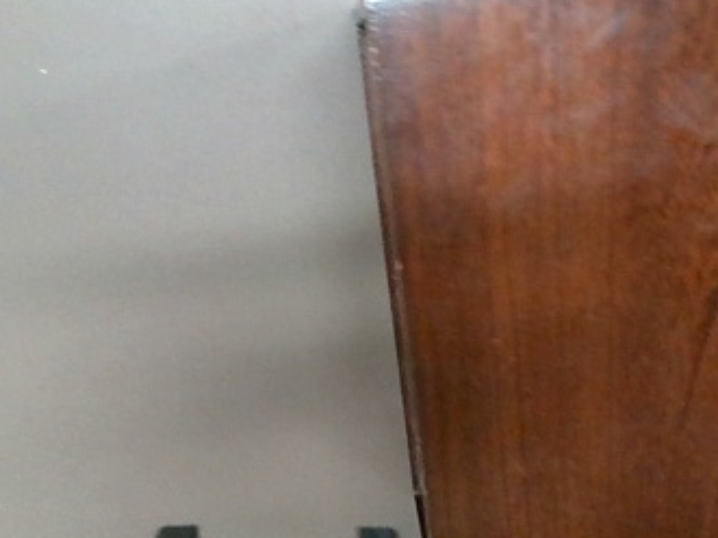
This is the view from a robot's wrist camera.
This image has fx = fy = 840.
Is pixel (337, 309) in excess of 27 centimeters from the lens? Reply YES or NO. YES
